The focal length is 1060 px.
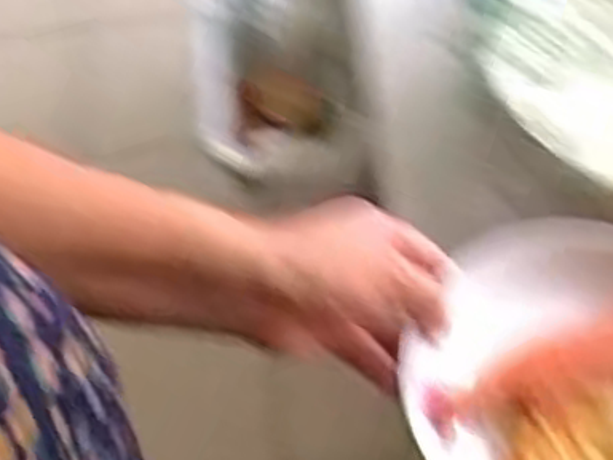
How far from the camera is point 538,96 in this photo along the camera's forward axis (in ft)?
2.194

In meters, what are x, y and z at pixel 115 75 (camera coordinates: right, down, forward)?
(-0.295, -0.239, 1.682)

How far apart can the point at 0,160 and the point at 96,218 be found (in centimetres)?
4.8

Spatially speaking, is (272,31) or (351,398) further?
(351,398)

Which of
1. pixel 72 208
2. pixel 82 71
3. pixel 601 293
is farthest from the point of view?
pixel 82 71

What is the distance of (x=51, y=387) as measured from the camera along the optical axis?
0.292m

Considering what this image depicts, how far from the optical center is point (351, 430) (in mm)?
1243

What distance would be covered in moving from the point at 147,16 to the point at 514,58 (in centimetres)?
100.8

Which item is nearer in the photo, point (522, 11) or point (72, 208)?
point (72, 208)

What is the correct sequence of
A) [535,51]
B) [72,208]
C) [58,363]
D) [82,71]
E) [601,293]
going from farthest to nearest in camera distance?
[82,71], [535,51], [601,293], [72,208], [58,363]

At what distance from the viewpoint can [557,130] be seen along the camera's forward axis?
641 mm

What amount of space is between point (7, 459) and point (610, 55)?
527mm

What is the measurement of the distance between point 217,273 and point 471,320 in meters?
0.145

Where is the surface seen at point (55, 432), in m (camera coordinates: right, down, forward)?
(-0.067, 0.054, 0.288)

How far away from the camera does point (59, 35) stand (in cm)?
169.8

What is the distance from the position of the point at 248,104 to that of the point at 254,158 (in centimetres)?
13.4

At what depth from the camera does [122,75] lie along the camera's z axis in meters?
1.675

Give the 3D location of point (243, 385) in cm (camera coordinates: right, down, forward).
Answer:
(-7.5, 18.6, 127.5)

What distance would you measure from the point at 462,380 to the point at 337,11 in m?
0.467

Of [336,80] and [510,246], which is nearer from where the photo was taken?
[510,246]

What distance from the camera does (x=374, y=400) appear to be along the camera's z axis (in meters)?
1.215

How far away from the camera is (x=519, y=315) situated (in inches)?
21.40

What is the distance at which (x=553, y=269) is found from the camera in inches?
21.67
